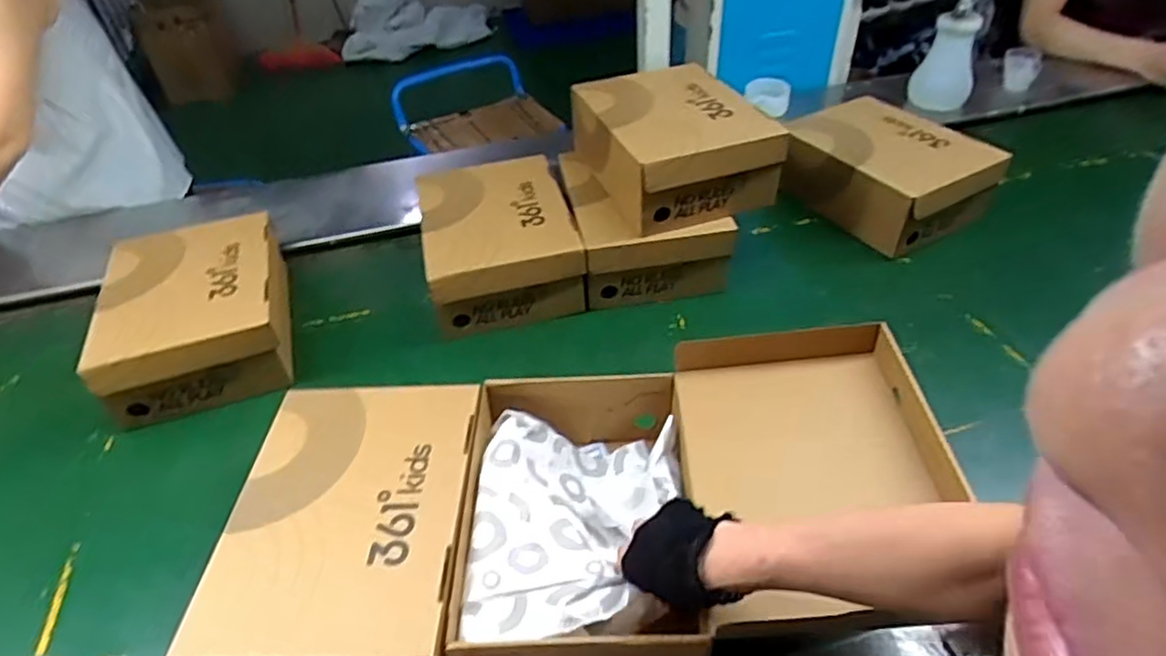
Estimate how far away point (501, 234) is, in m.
0.95
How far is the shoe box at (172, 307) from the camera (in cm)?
90.6
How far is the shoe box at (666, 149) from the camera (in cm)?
98.3
